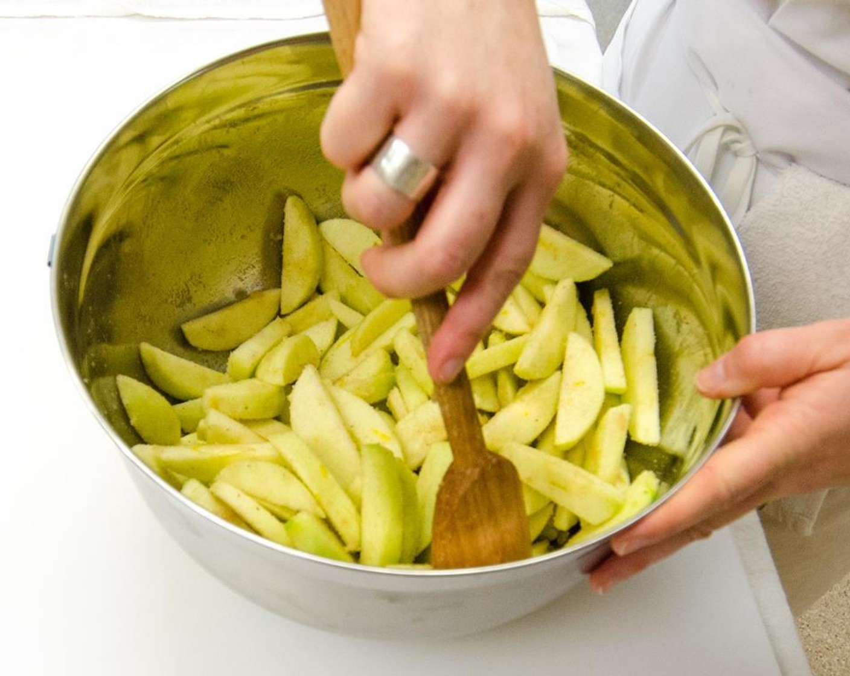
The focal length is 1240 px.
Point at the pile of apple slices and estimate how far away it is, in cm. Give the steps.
Location: (376, 409)
Endpoints: (125, 409), (656, 396)
Apparent size = √((656 − 125)² + (409 − 396)²) = 531 px
Actual size ≈ 25.2 cm
Distance from the camera = focal length × actual size / apparent size = 1240 × 25.2 / 531 = 58.8 cm
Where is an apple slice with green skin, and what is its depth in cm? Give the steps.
Location: (642, 376)
Endpoints: (637, 308), (645, 444)
Apparent size = √((645 − 637)² + (444 − 308)²) = 136 px
Actual size ≈ 6.5 cm
Distance from the camera = focal length × actual size / apparent size = 1240 × 6.5 / 136 = 59.3 cm
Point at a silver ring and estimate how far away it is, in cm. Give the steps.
Location: (404, 168)
Endpoints: (379, 149), (428, 189)
Apparent size = √((428 − 379)² + (189 − 149)²) = 63 px
Actual size ≈ 2.1 cm
Distance from the camera = focal length × actual size / apparent size = 1240 × 2.1 / 63 = 41.3 cm
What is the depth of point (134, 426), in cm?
55.2
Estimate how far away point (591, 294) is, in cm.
63.9
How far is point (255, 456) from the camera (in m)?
0.551
